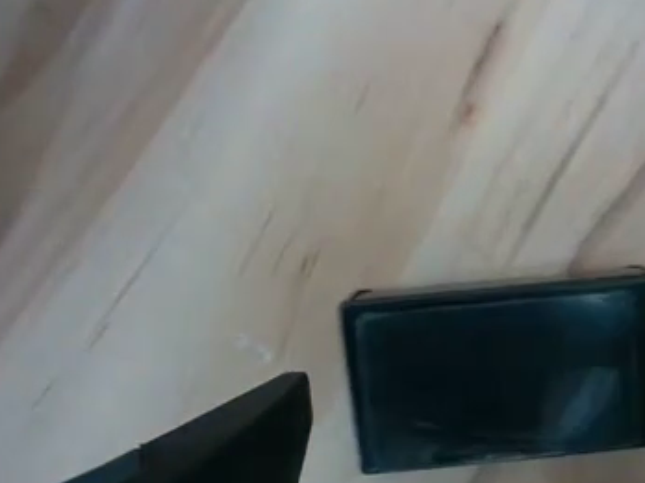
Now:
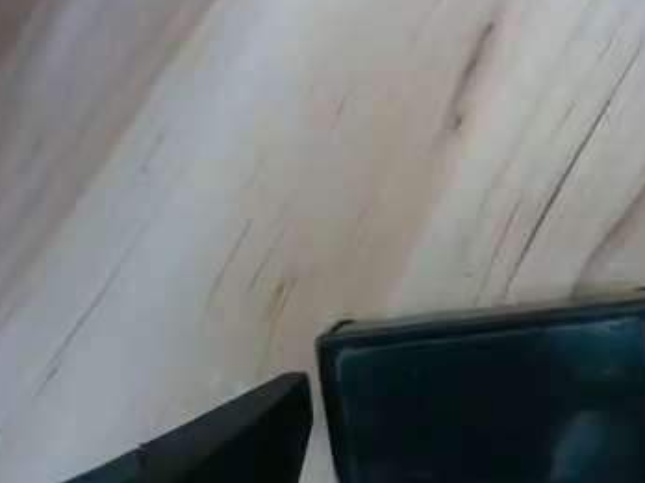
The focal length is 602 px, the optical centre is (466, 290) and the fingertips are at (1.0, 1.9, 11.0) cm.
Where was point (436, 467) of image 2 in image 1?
[443, 419]
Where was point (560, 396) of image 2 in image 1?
[554, 359]
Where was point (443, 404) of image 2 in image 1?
[451, 363]
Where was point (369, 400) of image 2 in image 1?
[385, 359]
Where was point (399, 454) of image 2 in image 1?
[411, 406]
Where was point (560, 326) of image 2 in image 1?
[556, 297]
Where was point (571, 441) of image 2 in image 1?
[562, 399]
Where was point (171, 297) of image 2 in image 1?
[207, 267]
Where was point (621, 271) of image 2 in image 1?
[613, 249]
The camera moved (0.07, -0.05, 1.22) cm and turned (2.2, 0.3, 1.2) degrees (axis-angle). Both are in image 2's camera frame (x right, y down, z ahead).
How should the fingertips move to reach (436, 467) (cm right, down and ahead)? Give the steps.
In image 1: (443, 419)
Lens distortion: small
Corrected for the turn = (443, 419) rotated by (-2.2, -0.3, -1.2) degrees = (443, 444)
Disparity in y = 444 - 467 = -23 px
Pixels from centre = 444 - 290 = 154 px
Depth = (focal length × move down - pixels from centre × move ahead) / disparity = (602 × (-0.05) - 154 × 1.22) / (-23) = (-30.1 - 187.88) / (-23) = -217.98 / (-23) = 9.5 cm
Right of the camera = (x - centre x) × depth / focal length = (436 - 466) × 9.5 / 602 = -0.5 cm
Down from the camera = (y - centre y) × depth / focal length = (467 - 290) × 9.5 / 602 = 2.8 cm
From the fingertips = (right, down, depth) - fingertips = (-0.5, 2.8, 9.5) - (1.0, 1.9, 11.0) = (-1.5, 0.9, -1.5) cm
Between the fingers? yes
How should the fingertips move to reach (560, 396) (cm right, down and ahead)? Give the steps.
In image 1: (554, 359)
Lens distortion: small
Corrected for the turn = (554, 359) rotated by (-2.2, -0.3, -1.2) degrees = (553, 381)
Disparity in y = 381 - 396 = -15 px
Pixels from centre = 381 - 290 = 91 px
Depth = (focal length × move down - pixels from centre × move ahead) / disparity = (602 × (-0.05) - 91 × 1.22) / (-15) = (-30.1 - 111.02) / (-15) = -141.12 / (-15) = 9.4 cm
Right of the camera = (x - centre x) × depth / focal length = (560 - 466) × 9.4 / 602 = 1.5 cm
Down from the camera = (y - centre y) × depth / focal length = (396 - 290) × 9.4 / 602 = 1.7 cm
From the fingertips = (right, down, depth) - fingertips = (1.5, 1.7, 9.4) - (1.0, 1.9, 11.0) = (0.5, -0.2, -1.6) cm
Between the fingers? yes
